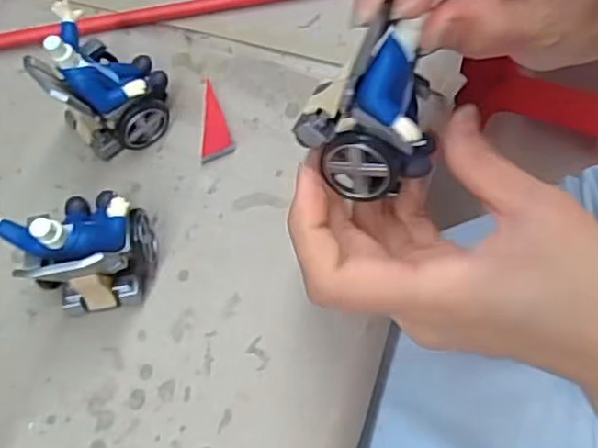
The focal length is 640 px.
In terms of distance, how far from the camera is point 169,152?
0.32 m

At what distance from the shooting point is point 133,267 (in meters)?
0.29

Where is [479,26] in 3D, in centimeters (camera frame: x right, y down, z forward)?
(5.8, -6.3, 19.8)

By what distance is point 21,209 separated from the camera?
0.31 meters

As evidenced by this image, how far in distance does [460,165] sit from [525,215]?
1.24 inches

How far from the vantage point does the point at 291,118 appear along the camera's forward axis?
1.047 feet

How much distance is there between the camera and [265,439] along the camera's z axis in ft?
0.84

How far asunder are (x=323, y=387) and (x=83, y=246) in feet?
0.36

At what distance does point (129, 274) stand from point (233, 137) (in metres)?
0.08

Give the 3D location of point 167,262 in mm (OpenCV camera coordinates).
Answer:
(-58, 16, 295)

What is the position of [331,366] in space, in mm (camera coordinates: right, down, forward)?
(14, 58, 267)

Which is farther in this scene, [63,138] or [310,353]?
[63,138]

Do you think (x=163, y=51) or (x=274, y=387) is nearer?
(x=274, y=387)

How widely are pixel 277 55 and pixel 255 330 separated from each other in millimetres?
144

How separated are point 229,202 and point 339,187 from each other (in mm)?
93

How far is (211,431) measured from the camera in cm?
26.3

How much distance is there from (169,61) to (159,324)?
0.14 metres

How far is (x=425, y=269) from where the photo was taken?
0.652 feet

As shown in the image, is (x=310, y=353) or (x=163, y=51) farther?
(x=163, y=51)

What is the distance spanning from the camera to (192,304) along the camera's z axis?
0.29m

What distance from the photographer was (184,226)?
11.88 inches
